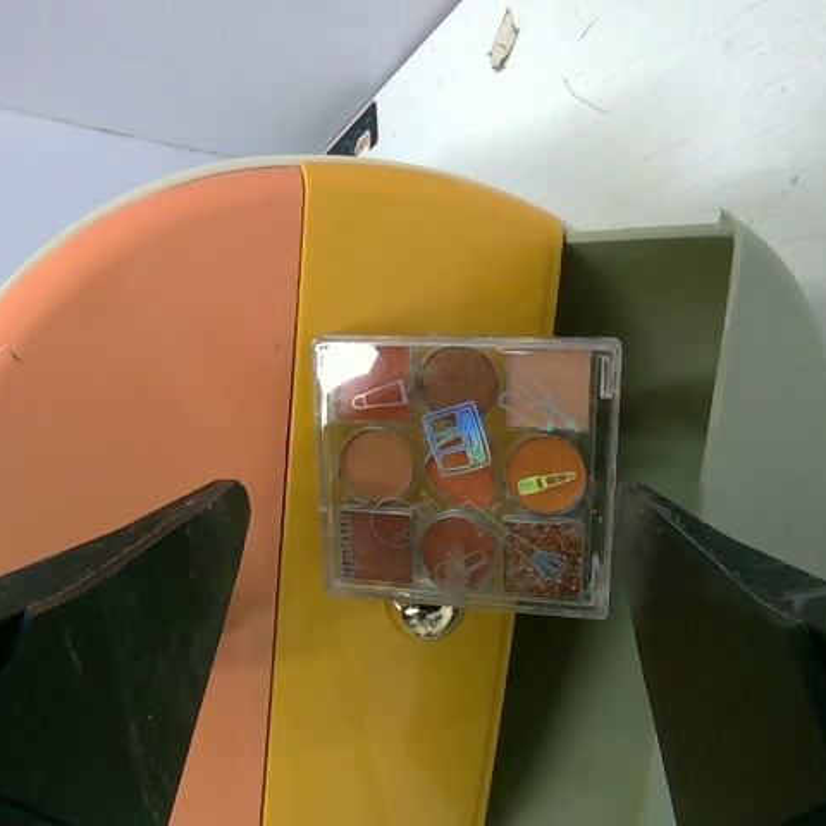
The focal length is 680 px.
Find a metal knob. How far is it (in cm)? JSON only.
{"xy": [427, 623], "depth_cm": 18.0}
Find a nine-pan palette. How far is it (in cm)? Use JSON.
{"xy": [470, 448], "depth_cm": 15.1}
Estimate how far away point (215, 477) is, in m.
0.16
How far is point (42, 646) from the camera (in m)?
0.08
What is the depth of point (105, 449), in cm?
14.4
